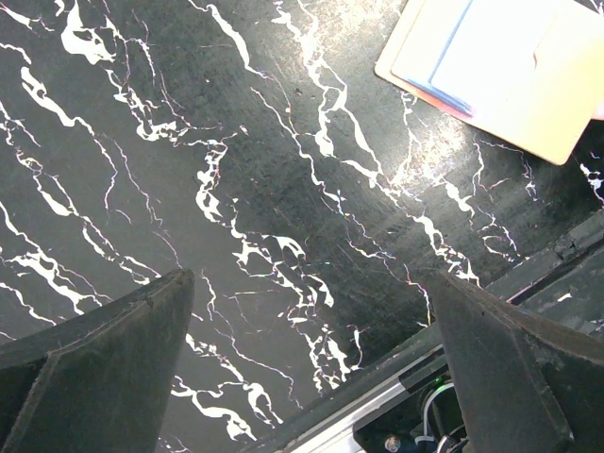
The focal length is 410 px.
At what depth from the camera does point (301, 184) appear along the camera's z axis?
332 millimetres

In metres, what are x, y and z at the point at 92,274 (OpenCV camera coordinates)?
(-0.182, 0.041, 0.358)

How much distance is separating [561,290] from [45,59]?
1.524ft

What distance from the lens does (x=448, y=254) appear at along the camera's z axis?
34.4cm

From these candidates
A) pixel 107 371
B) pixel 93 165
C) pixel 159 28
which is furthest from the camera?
pixel 93 165

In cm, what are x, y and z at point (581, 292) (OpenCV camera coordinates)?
(25.1, 5.9, 35.3)

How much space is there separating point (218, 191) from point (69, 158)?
12.1 centimetres

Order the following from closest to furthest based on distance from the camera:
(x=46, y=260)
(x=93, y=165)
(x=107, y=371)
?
(x=107, y=371) < (x=93, y=165) < (x=46, y=260)

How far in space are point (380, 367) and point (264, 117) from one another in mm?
246

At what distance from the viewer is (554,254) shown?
1.129 ft

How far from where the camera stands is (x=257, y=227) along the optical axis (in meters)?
0.343

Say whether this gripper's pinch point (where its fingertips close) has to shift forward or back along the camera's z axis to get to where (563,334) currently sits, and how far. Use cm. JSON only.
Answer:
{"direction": "back", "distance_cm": 6.6}

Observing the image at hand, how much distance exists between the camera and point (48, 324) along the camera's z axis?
1.223 ft

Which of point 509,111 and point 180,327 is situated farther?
point 509,111

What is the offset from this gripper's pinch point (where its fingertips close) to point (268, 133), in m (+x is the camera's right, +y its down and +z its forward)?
(-0.029, -0.092, 0.172)

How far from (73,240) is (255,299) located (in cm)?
16.2

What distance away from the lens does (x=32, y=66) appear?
1.029ft

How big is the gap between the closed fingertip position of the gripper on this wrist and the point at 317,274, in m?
0.205

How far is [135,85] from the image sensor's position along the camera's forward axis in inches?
12.40

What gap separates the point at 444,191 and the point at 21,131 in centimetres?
34.1

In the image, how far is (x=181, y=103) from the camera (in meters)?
0.318

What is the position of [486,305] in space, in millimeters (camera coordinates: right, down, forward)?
(47, 20, 103)

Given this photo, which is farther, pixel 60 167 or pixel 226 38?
pixel 60 167

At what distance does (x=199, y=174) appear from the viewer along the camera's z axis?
332 mm

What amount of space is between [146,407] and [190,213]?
0.798 feet

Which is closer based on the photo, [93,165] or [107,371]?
[107,371]

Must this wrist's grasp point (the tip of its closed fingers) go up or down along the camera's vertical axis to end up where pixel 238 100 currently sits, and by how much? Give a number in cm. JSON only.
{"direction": "up", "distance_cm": 11.6}
